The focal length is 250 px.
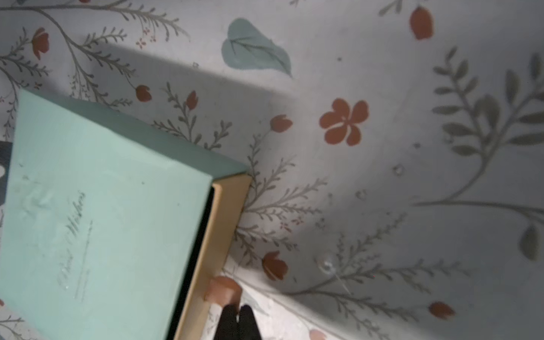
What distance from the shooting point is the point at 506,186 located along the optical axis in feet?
0.292

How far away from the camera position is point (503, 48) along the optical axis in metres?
0.087

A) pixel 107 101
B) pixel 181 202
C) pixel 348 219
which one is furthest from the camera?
pixel 107 101

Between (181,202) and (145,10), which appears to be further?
(145,10)

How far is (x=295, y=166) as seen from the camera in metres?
0.103

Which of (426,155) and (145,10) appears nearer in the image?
(426,155)

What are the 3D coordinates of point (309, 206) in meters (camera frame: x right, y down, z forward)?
(0.014, 0.013, 0.103)

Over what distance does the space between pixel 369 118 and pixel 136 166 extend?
0.084 metres

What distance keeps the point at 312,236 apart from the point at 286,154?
32 mm

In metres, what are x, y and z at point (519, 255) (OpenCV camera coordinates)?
(0.077, 0.025, 0.089)

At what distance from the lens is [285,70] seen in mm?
102

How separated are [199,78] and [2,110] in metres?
0.147

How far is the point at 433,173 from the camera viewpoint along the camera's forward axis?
9.3 cm

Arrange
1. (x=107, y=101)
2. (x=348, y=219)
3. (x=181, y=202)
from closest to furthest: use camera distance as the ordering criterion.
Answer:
(x=181, y=202) < (x=348, y=219) < (x=107, y=101)

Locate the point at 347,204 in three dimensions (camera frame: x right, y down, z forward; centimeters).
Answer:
(2.8, 1.2, 10.0)

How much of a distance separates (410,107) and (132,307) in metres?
0.117

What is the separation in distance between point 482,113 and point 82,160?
0.137 meters

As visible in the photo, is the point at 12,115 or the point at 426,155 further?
the point at 12,115

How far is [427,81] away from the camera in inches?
3.63

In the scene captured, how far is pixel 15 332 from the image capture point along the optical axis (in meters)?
0.155

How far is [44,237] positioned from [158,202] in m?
0.060

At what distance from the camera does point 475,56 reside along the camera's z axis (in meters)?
0.089

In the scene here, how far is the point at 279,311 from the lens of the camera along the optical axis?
4.26 inches
